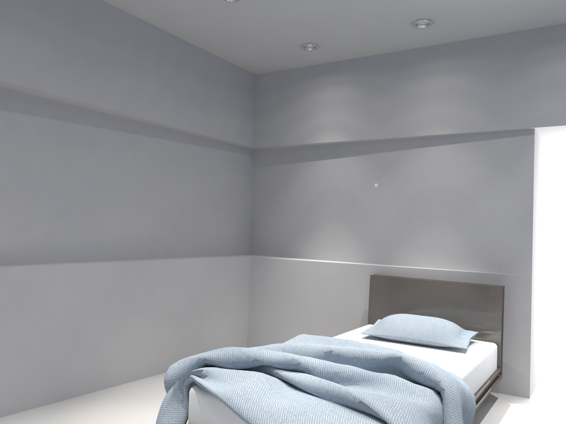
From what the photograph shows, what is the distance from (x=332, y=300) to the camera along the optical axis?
14.2 ft

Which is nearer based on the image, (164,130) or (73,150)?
(73,150)

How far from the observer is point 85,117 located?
3.50 meters

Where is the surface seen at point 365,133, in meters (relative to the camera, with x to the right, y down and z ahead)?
(0.73, -0.69, 4.35)

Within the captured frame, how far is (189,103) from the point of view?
4204mm

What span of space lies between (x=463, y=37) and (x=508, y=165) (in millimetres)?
1077

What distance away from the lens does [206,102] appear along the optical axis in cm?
438

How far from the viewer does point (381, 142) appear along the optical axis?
14.2 ft

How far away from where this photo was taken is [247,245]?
508 cm

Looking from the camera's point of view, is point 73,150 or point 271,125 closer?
point 73,150

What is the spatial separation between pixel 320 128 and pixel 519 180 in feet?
5.83

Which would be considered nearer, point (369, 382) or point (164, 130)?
point (369, 382)

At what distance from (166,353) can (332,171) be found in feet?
7.11

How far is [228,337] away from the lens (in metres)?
4.50

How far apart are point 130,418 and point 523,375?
2.79 meters

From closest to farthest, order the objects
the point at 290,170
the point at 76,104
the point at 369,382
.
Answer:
1. the point at 369,382
2. the point at 76,104
3. the point at 290,170

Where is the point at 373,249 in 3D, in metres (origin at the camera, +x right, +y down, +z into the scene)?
(0.80, 0.33, 4.34)

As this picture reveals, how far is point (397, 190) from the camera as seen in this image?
4.24 meters

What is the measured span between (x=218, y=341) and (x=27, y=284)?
1830mm

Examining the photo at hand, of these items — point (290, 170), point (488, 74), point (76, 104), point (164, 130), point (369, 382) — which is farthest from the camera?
point (290, 170)

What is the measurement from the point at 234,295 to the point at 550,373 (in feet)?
9.43

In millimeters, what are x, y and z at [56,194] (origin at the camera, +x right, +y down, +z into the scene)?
(-1537, -122, 3321)

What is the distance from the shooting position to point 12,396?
2988 millimetres
